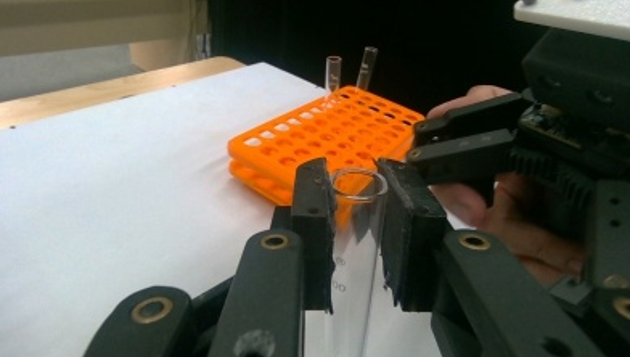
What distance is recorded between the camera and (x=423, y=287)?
0.273ft

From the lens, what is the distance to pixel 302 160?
0.324 m

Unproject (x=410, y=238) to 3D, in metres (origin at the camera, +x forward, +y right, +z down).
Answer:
(0.079, 0.022, 0.014)

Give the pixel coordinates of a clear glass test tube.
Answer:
(351, 256)

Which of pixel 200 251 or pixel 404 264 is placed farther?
pixel 200 251

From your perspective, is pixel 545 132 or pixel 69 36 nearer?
pixel 545 132

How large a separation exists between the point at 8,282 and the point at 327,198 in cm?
26.2

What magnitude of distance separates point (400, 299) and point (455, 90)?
1047mm

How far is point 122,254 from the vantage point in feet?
0.872

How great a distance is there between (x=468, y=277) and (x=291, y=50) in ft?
4.704

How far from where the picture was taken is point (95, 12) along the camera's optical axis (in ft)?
4.729

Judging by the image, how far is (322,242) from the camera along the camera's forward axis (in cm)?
8.1

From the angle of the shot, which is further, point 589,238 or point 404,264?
point 589,238

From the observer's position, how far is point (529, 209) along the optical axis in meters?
0.189

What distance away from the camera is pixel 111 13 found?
1.494 meters

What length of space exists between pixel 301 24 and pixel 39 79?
149.9 cm

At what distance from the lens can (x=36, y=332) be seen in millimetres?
210

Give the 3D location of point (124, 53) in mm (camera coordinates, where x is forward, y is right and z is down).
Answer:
(2200, -1201, -785)
